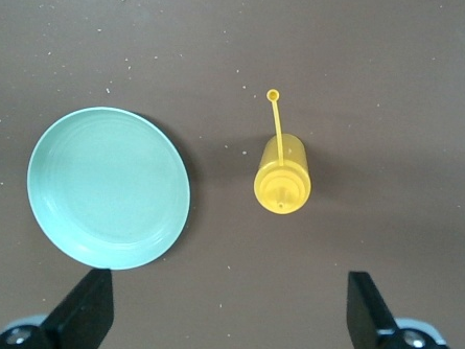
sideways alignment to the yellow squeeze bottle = 3.0cm to the right
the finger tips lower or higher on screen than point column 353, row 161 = lower
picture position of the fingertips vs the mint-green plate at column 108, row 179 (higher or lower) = lower
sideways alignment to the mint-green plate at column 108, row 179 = 17.3cm to the left
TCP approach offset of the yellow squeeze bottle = 16.8cm
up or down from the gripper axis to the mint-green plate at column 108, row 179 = down
